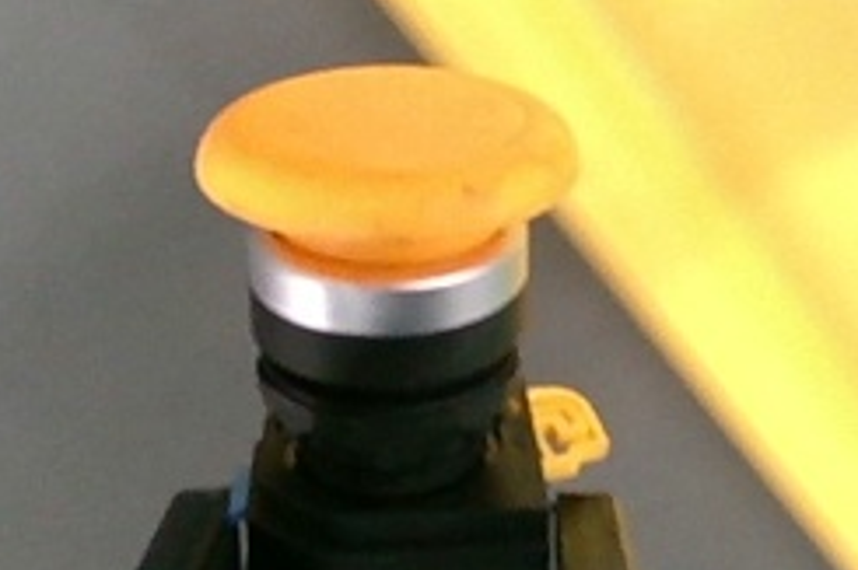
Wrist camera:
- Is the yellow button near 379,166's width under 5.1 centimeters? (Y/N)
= Y.
